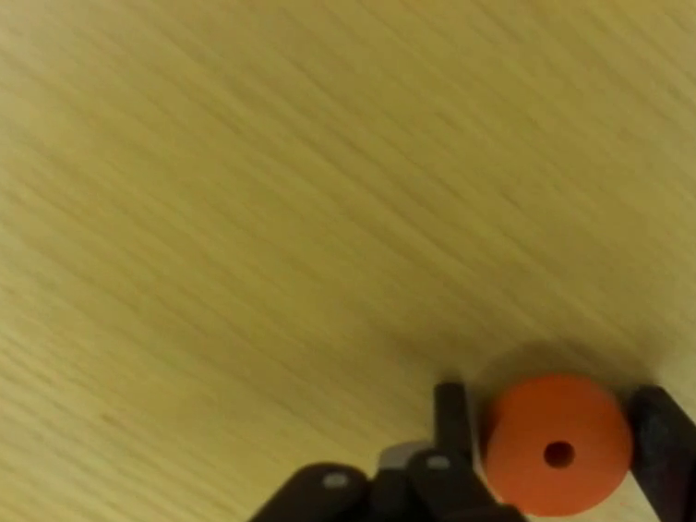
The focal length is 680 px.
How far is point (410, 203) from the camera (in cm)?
14.9
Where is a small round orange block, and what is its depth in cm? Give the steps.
Position in the image: (525, 443)
Endpoints: (556, 372), (556, 516)
Size in pixels = 516 - 372 = 144 px
Real size ≈ 3.5 cm
Depth = focal length · real size / size in pixels = 680 · 3.5 / 144 = 16.5 cm
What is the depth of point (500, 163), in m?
0.146
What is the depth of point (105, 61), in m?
0.138
